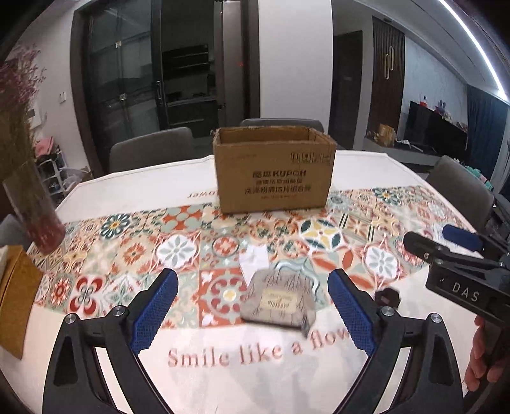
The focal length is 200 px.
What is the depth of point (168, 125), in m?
1.351
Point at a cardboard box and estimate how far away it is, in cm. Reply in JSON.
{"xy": [274, 172], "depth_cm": 35.7}
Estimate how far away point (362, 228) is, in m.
0.371
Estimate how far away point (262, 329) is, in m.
0.227
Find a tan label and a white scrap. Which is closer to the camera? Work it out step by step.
Tan label: at (280, 299), depth: about 24.4 cm
White scrap: at (255, 258), depth: about 31.4 cm
Comparison: 24.4 < 31.4
Closer to the camera: tan label
